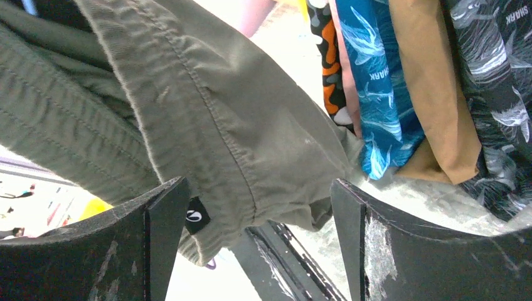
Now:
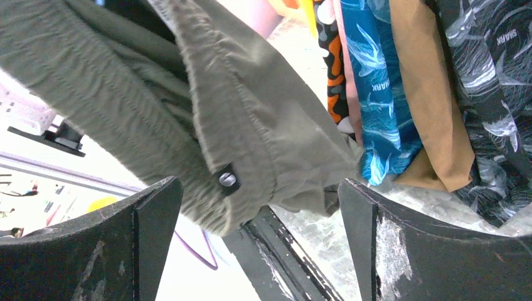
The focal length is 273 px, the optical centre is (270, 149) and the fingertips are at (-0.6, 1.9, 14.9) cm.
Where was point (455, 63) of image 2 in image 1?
[462, 47]
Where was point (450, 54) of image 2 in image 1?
[455, 37]
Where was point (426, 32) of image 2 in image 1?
[429, 13]
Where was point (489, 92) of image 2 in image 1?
[499, 78]
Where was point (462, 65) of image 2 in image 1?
[469, 49]
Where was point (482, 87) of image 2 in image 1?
[491, 73]
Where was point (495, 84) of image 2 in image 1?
[506, 69]
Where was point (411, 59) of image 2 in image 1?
[411, 44]
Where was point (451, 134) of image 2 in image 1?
[456, 125]
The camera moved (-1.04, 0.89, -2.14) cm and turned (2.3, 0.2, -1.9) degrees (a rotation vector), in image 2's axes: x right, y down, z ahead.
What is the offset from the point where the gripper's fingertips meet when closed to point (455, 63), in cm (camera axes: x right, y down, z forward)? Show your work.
Same point in image 1: (462, 47)
Lens distortion: small
Corrected for the turn = (462, 47) rotated by (-2.3, -0.2, 1.9) degrees = (461, 66)
Shift in x = 461 - 455 = 6 px, too small to triangulate
Depth by eye ≈ 23.7 cm
Right of the camera ≈ 16.3 cm
Down from the camera ≈ -7.5 cm
Offset = (right, down, depth) - fingertips = (16.3, -7.5, 23.7) - (-0.6, 1.9, 14.9) = (16.9, -9.4, 8.8) cm
Is that point where the fingertips would close? no
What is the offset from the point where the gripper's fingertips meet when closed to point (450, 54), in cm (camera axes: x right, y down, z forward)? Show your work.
Same point in image 1: (455, 37)
Lens distortion: small
Corrected for the turn = (455, 37) rotated by (-2.3, -0.2, 1.9) degrees = (454, 56)
Shift in x = 454 - 450 = 4 px, too small to triangulate
Depth by eye ≈ 25.8 cm
Right of the camera ≈ 17.2 cm
Down from the camera ≈ -9.0 cm
Offset = (right, down, depth) - fingertips = (17.2, -9.0, 25.8) - (-0.6, 1.9, 14.9) = (17.8, -10.9, 10.9) cm
Is that point where the fingertips would close? no
